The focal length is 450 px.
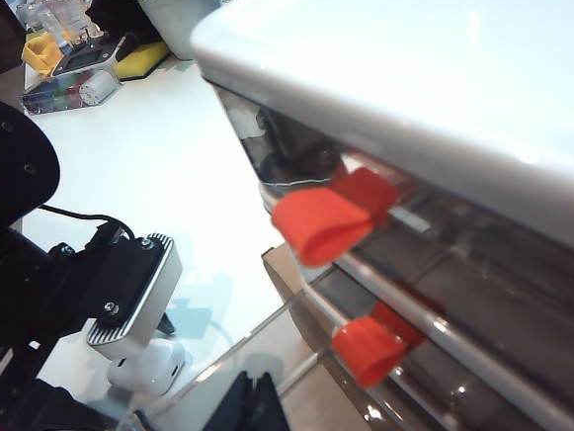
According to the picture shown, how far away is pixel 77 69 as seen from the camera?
972 mm

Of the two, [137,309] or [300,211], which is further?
[137,309]

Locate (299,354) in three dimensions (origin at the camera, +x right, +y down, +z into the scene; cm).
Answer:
(0.9, 10.1, 32.8)

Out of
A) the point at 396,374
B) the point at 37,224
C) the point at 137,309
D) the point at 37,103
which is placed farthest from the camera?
the point at 37,103

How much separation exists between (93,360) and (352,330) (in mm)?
338

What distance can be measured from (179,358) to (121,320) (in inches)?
4.74

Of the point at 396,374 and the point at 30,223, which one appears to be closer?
the point at 396,374

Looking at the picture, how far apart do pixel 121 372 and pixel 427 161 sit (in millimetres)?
341

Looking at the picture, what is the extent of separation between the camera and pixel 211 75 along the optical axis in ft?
0.380

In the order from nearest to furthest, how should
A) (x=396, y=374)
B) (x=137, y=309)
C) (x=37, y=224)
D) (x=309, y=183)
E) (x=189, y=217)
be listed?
(x=309, y=183), (x=396, y=374), (x=137, y=309), (x=189, y=217), (x=37, y=224)

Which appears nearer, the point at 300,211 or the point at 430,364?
the point at 300,211

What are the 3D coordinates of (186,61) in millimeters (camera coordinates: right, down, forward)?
(-205, -313, 925)

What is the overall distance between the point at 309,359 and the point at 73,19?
4.213 ft

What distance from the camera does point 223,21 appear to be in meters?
0.121

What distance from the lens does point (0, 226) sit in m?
0.239

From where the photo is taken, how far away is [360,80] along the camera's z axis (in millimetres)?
77

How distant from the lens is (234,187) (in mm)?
526

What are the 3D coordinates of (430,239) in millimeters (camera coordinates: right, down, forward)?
(26, 4, 82)

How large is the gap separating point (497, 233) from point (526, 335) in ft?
0.079

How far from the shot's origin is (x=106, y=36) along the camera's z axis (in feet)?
3.561

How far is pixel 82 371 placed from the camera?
1.279 ft

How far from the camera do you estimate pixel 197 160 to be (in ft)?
1.975

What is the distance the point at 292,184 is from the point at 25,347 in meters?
0.243
